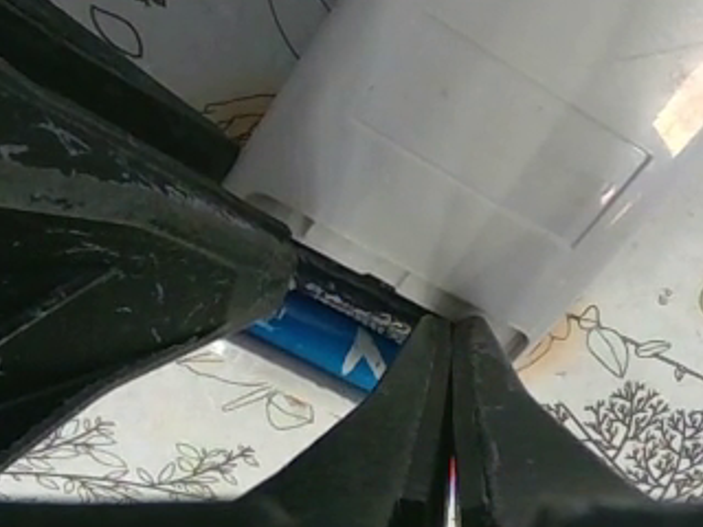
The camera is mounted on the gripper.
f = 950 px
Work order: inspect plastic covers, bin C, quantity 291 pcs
Prompt: Using depth, how far is the point at (x=589, y=319) from the blue battery at pixel (x=326, y=328) in m? Number only.
Response: 0.047

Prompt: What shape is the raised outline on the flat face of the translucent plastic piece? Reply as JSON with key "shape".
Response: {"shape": "rectangle"}

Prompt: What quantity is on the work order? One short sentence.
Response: The work order lists 291 pcs.

Prompt: How far from the camera would you say the blue battery at pixel (x=326, y=328) is in m? Number only.
Response: 0.149

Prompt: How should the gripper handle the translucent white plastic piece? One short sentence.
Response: Grip it gently by its edges so the thin plastic doesn't flex or crack.

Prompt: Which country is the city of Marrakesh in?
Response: Morocco

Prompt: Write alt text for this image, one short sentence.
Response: Close-up of dark gripper fingers around a blue cylindrical item beside a translucent plastic piece on a plant-patterned surface.

